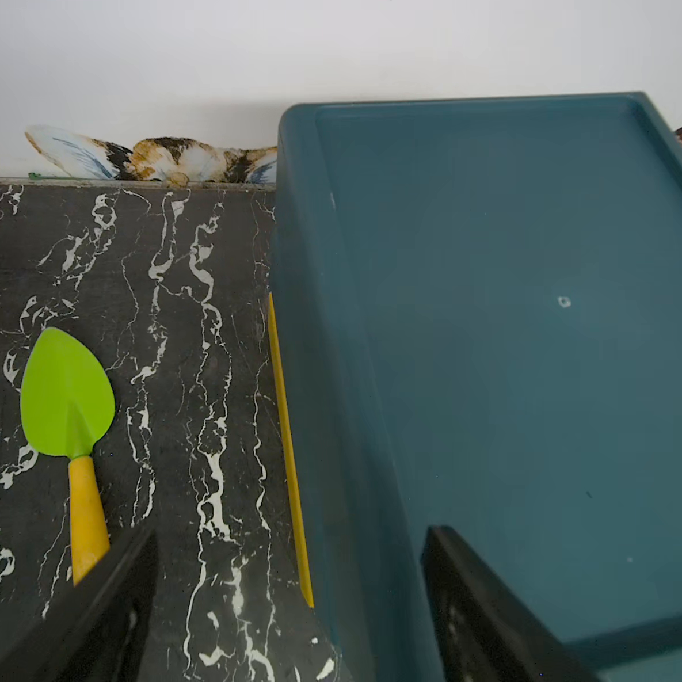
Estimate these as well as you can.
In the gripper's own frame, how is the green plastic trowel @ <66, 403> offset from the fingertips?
left 18.8 centimeters / down 11.0 centimeters / forward 19.9 centimeters
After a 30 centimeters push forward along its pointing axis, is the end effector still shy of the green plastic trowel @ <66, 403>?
no
